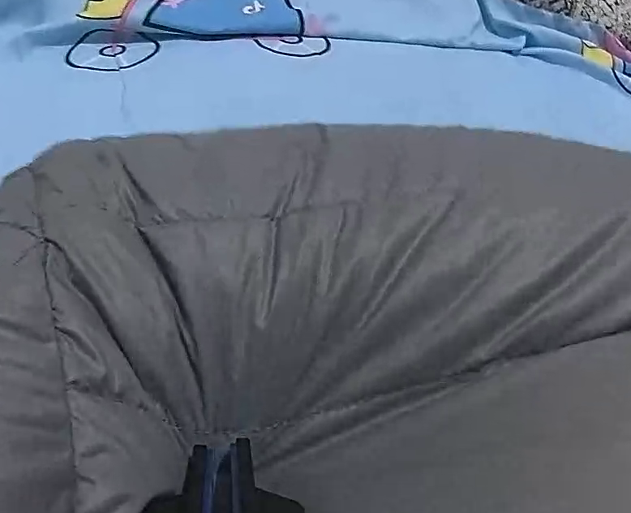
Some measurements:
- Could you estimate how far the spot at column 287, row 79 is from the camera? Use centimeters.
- about 37.1 cm
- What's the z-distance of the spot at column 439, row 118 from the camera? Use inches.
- about 14.4 in
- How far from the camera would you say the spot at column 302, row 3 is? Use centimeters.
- about 44.4 cm
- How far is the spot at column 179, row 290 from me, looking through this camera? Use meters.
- about 0.135 m
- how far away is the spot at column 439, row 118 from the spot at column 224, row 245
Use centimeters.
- about 27.5 cm
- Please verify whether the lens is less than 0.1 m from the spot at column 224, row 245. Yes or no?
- no
